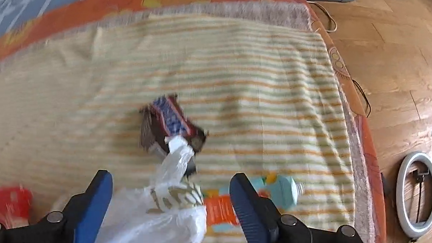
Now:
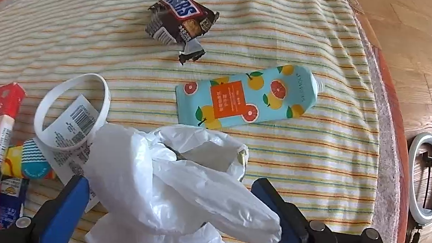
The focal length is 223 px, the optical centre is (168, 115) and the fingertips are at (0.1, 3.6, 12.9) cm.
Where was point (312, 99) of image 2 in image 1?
[292, 203]
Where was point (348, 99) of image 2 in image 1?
[327, 187]
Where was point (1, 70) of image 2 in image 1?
[2, 157]
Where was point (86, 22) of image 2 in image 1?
[80, 118]
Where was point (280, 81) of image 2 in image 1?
[264, 190]
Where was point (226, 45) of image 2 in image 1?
[215, 154]
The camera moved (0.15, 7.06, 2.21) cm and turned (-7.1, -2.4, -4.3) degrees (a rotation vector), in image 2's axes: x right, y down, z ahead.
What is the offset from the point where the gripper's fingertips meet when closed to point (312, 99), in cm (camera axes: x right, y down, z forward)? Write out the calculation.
In image 1: (292, 203)
Lens distortion: too large to triangulate
Depth by eye ~ 13.0 cm
Right of the camera ~ 10.0 cm
Down from the camera ~ -1.1 cm
Offset = (right, down, depth) - fingertips = (10.0, -1.1, 13.0) - (0.1, 3.6, 12.9) = (9.9, -4.7, 0.1) cm
Is that point where the fingertips would close? no
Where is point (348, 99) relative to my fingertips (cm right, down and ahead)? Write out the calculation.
In image 1: (327, 187)
Lens distortion: too large to triangulate
Depth by eye ~ 13.6 cm
Right of the camera ~ 14.7 cm
Down from the camera ~ -1.4 cm
Offset = (right, down, depth) - fingertips = (14.7, -1.4, 13.6) - (0.1, 3.6, 12.9) = (14.6, -5.0, 0.7) cm
Is that point where the fingertips would close? no
